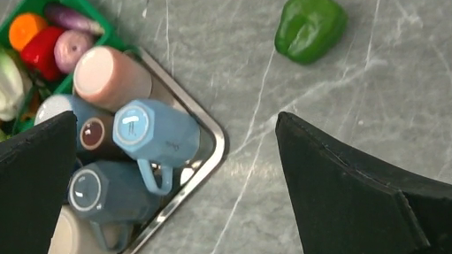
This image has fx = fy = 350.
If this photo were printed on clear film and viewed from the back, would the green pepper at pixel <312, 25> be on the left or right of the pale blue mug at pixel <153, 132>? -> left
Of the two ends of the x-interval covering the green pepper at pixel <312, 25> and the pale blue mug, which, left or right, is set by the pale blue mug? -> left
